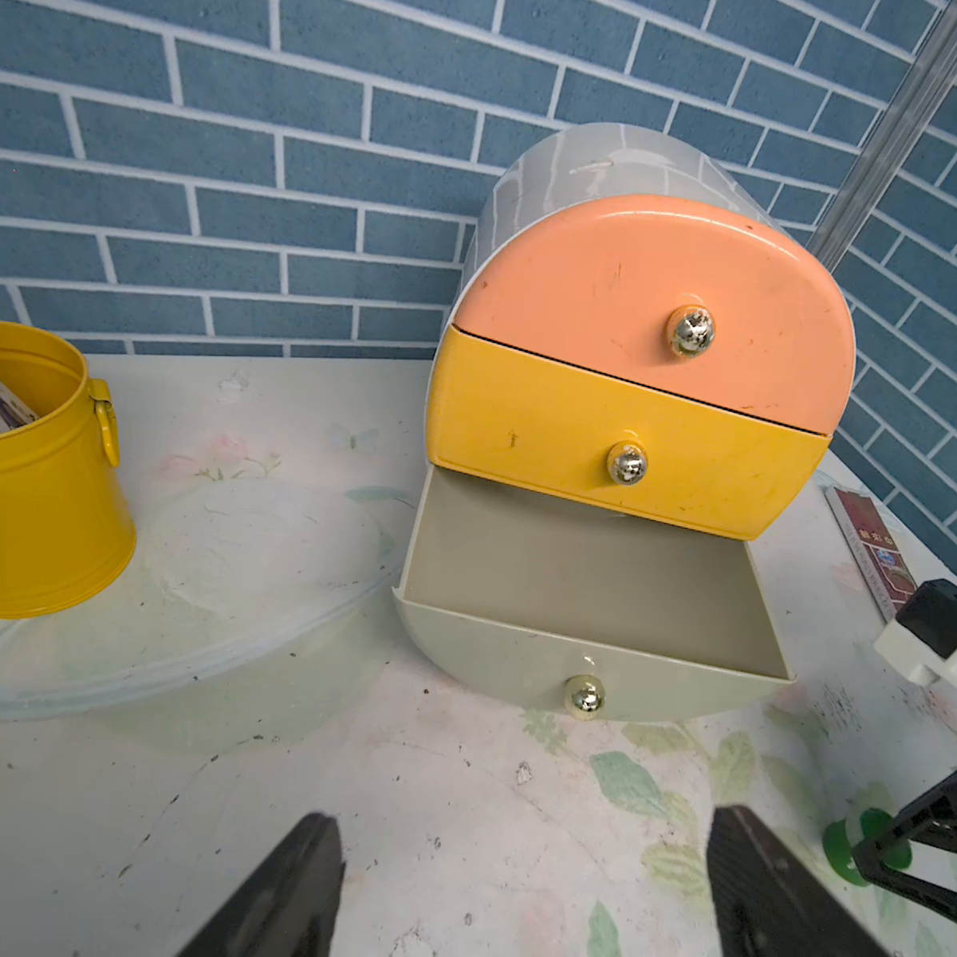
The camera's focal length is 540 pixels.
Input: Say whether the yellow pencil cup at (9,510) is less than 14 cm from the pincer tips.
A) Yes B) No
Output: B
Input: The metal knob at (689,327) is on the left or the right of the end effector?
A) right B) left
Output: A
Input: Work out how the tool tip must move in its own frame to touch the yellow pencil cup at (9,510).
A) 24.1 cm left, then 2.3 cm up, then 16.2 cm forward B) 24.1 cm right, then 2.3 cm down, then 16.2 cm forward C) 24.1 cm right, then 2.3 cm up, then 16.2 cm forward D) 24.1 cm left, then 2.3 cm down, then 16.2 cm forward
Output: D
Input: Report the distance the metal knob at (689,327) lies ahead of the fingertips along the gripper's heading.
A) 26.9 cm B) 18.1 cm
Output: B
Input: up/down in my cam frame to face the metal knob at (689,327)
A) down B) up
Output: B
